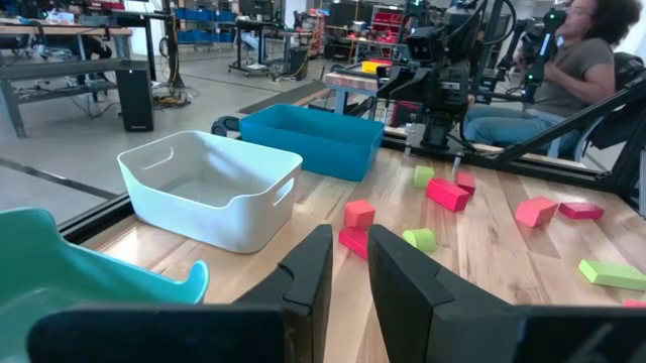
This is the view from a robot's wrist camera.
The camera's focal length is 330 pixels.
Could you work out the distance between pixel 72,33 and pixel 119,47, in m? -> 0.75 m.
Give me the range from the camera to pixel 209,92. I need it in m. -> 4.59 m.
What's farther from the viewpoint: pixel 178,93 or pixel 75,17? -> Pixel 178,93.
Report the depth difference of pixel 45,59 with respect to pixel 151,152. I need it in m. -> 2.50 m.
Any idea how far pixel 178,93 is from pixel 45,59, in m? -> 1.40 m.
